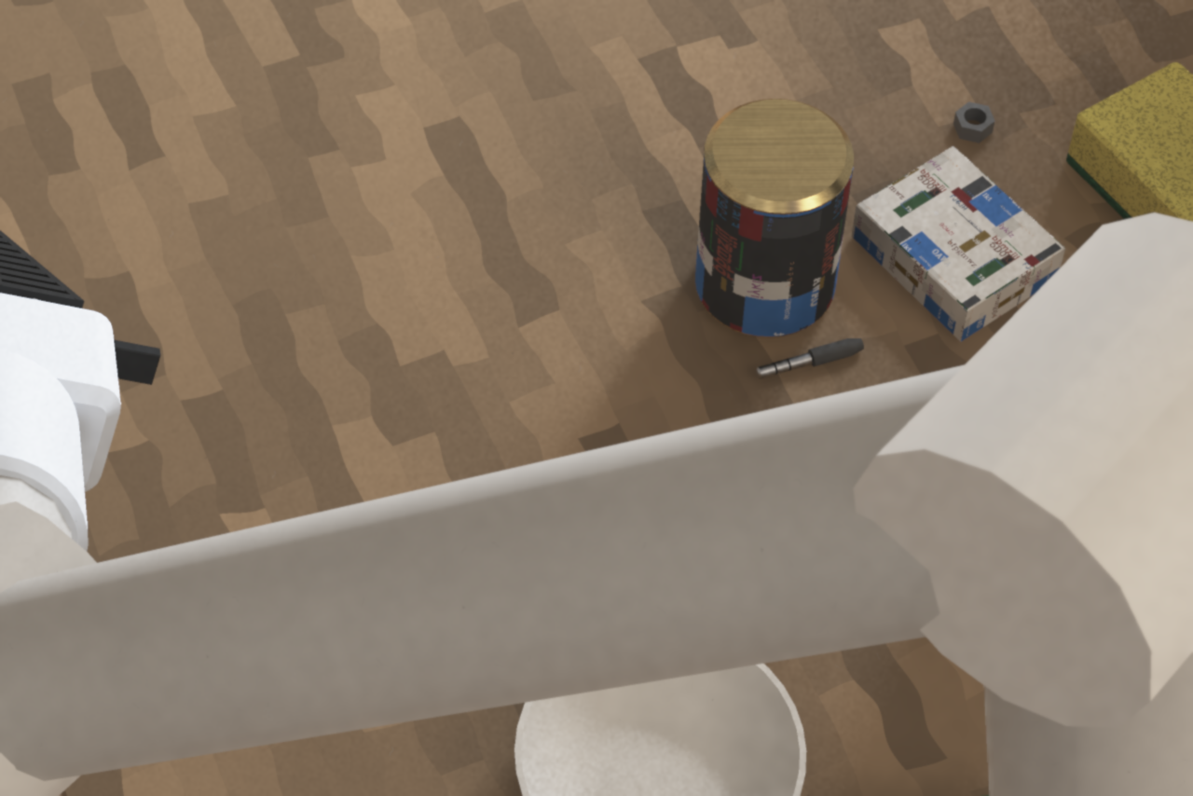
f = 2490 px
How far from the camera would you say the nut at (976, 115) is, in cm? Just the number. 138
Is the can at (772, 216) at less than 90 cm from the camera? no
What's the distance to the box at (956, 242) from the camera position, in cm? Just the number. 130
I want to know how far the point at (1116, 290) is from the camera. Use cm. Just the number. 51
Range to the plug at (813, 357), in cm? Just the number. 128
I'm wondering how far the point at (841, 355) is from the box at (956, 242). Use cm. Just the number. 9
